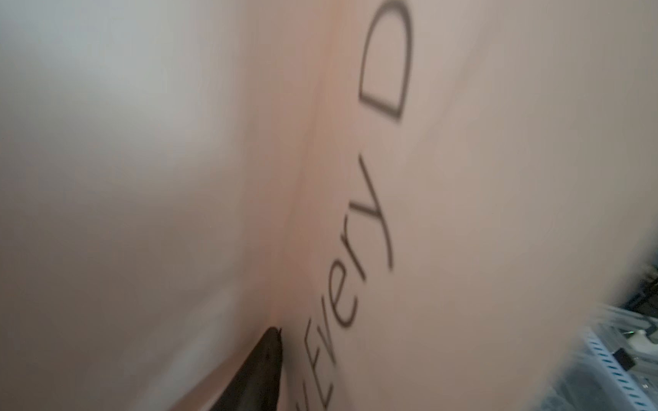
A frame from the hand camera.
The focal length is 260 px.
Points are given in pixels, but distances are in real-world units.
Measured point to point, the spot at x=403, y=352 and the spot at x=393, y=402 are 0.013 meters apart.
Going straight from the spot at x=410, y=360 to the spot at x=390, y=381 covers 0.009 meters.
A straight line from the spot at x=232, y=409 to the spot at x=405, y=395 would be 0.042 meters long.
In this photo, of the spot at x=635, y=359 and the spot at x=405, y=395, the more distant one is the spot at x=635, y=359.
The spot at x=403, y=352 has a depth from the camera of 0.063 meters.
